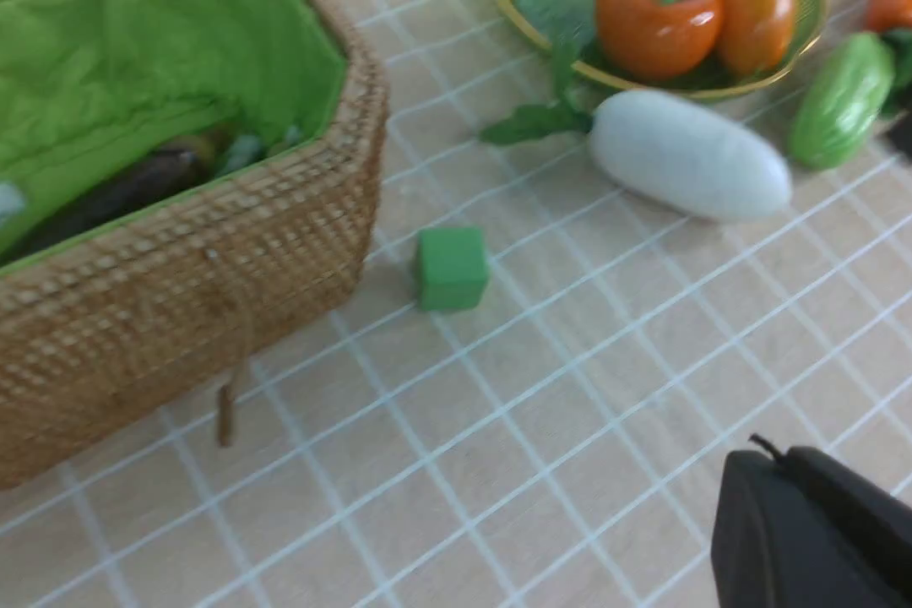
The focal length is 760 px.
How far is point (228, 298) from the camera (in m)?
0.34
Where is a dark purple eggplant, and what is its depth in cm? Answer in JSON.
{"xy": [125, 191], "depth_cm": 39.9}
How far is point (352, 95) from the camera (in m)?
0.34
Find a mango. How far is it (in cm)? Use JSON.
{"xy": [753, 29], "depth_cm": 50.5}
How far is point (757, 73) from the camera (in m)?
0.53
